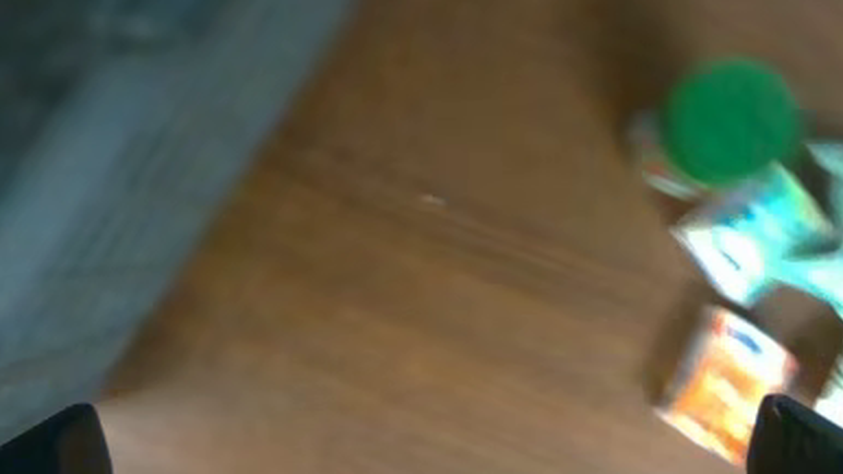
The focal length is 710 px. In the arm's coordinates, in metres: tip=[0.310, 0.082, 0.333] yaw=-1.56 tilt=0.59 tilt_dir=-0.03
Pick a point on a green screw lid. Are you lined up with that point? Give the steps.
Green screw lid: pixel (730, 114)
Spot straight below the gripper: (417, 322)
Offset right in the image: about 0.162 m
Offset up in the image: about 0.111 m
Image right, in the arm's axes = (cos(yaw), sin(yaw)) = (cos(-1.56), sin(-1.56)) = (0.011, -1.000)
Image up, in the arm's axes = (-sin(yaw), cos(yaw)) = (1.000, 0.011)
Move = offset right * image right + offset up * image up = 0.162 * (0.011, -1.000) + 0.111 * (1.000, 0.011) = (0.113, -0.161) m
Goal = tip + move = (0.310, 0.082) + (0.113, -0.161) = (0.423, -0.079) m
Length of the move = sqrt(0.113^2 + (-0.161)^2) = 0.197 m
Lined up (within 0.02 m)? 0.197 >= 0.02, so no
